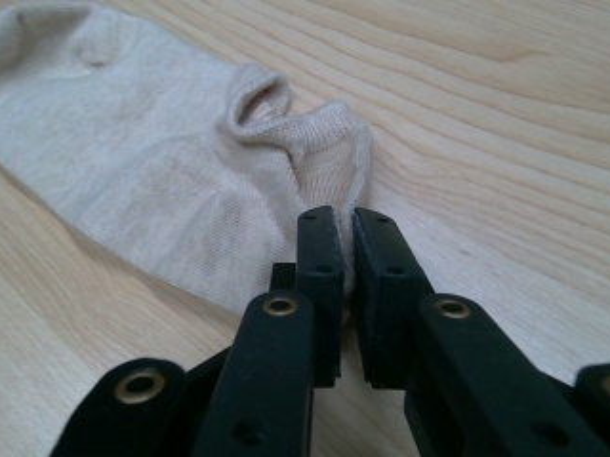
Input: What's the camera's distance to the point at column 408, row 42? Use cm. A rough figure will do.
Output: The point at column 408, row 42 sits about 16 centimeters away.
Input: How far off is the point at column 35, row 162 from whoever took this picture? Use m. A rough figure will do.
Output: The camera is 0.13 meters from the point at column 35, row 162.
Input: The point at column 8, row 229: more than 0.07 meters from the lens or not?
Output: Yes
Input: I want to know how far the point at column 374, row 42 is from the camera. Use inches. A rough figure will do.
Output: Looks like 6 inches.
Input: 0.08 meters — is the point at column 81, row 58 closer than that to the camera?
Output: No
